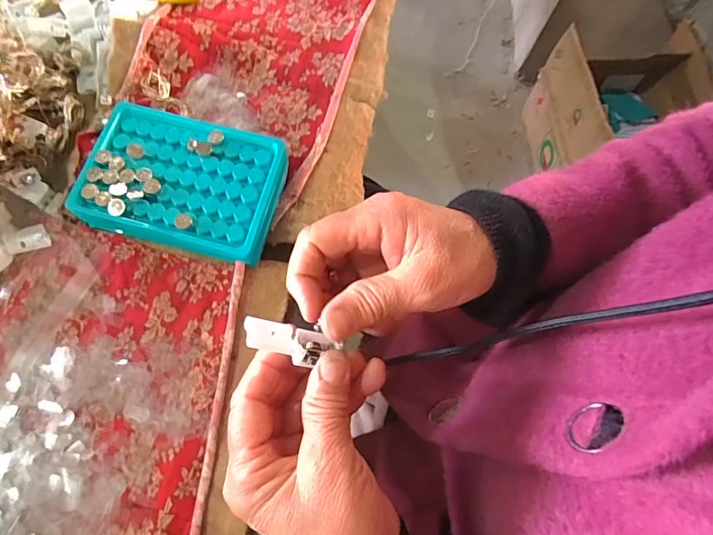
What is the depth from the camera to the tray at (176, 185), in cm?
33.7
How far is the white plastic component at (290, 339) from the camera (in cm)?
24.7
